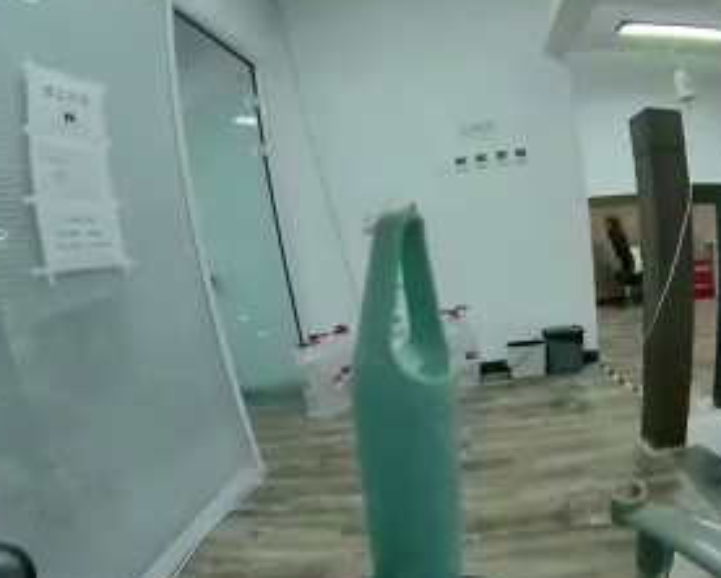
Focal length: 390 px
Query: What's the distance to the broom at (409, 441) from the camera position, in m?
Result: 0.08 m
Query: Length of the straight line joining the point at (615, 311) and the broom at (409, 441), in m?
Result: 5.08 m
Query: Give the depth of the point at (97, 433) relative to the camera. Give it in m.
Result: 1.09 m
Query: Is the point at (131, 175) or the point at (212, 230) the nearer one?
Result: the point at (131, 175)
Query: Estimate the distance that separates the point at (235, 438) and the point at (97, 433). Give it in m.
Result: 0.72 m
Query: depth from camera for the point at (318, 316)
Give it in m.
Result: 2.80 m
